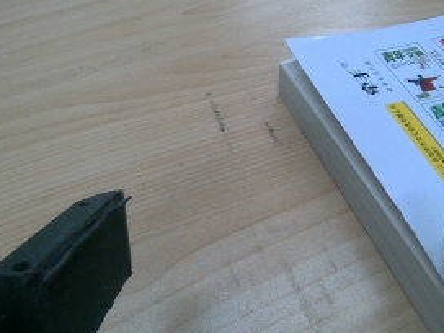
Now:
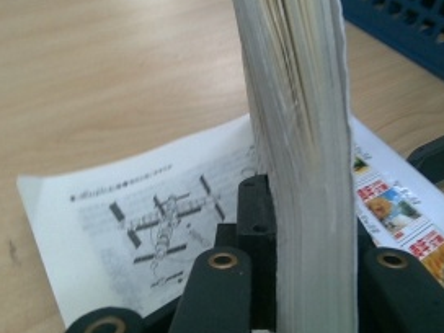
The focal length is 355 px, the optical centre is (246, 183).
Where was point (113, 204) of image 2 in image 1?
moved
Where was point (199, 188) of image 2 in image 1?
moved
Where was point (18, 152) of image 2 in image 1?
[253, 45]
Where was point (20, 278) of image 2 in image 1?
[285, 156]
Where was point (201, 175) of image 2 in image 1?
moved
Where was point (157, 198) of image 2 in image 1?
moved
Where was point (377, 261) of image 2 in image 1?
on the gripper
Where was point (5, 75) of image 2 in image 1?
out of view
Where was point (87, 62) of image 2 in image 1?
out of view
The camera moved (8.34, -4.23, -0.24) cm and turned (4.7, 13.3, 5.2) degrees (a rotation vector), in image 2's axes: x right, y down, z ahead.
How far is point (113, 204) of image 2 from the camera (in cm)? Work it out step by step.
Match in image 1: it moved, so can't triangulate
Depth ≈ 17.8 cm
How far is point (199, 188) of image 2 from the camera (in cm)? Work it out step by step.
Match in image 1: it moved, so can't triangulate
Depth ≈ 18.7 cm
